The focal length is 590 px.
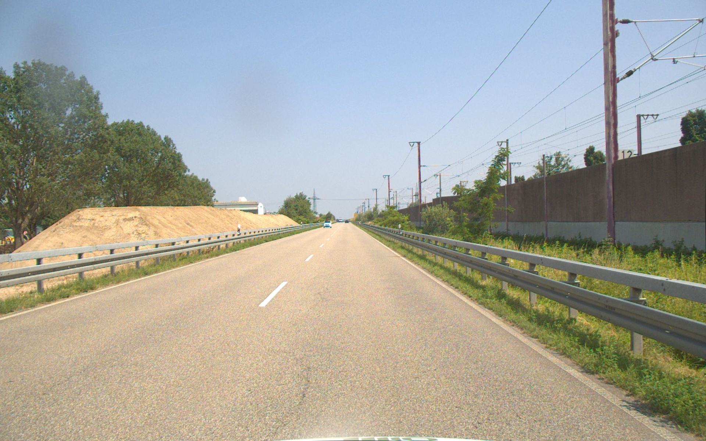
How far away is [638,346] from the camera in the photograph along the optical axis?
710 centimetres

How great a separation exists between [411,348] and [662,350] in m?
3.06

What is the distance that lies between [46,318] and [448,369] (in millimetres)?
6664

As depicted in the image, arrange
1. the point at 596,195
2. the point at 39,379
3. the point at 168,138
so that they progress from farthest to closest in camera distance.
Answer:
1. the point at 168,138
2. the point at 596,195
3. the point at 39,379

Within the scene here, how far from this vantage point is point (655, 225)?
64.8 feet

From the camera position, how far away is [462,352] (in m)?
6.98

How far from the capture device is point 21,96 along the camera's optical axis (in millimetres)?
34663

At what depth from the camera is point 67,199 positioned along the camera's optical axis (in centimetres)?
4207

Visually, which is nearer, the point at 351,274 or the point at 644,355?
the point at 644,355

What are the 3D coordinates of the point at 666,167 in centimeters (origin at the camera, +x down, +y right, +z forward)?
(-151, 986, 1904)

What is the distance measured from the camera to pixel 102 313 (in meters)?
9.95

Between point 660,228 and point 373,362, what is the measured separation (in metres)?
16.2

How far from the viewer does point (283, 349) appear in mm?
7066

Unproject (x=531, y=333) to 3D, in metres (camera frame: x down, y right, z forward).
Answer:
(1.53, 2.38, 8.16)

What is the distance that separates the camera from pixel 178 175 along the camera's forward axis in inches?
2529

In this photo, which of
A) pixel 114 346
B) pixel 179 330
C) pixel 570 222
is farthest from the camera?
pixel 570 222

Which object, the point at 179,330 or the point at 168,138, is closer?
the point at 179,330

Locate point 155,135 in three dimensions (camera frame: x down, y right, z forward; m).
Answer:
(-8.14, -21.24, 61.98)

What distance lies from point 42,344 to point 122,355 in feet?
4.94

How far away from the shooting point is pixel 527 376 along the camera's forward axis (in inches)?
233

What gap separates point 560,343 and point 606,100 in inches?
717

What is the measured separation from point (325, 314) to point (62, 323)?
13.1 ft

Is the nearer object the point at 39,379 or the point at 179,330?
the point at 39,379
